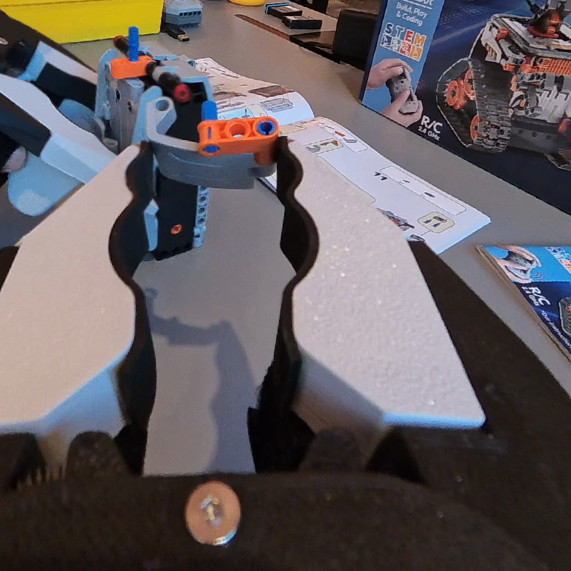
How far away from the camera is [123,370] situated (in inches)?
2.82

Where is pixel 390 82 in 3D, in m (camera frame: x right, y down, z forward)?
(0.104, -0.205, 0.459)

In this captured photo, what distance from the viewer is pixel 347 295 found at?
8.6 centimetres

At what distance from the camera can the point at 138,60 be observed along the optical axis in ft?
0.661

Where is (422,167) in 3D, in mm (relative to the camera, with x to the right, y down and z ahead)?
(116, -107, 418)

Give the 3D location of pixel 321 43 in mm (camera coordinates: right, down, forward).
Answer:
(51, -344, 626)

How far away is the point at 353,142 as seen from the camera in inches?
16.40

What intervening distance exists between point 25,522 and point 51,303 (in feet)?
0.115

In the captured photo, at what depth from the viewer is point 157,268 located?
0.271 metres

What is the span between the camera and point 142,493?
0.056 m

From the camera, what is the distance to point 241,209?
1.073 feet

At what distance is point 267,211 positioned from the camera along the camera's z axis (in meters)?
0.331

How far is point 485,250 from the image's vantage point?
335mm
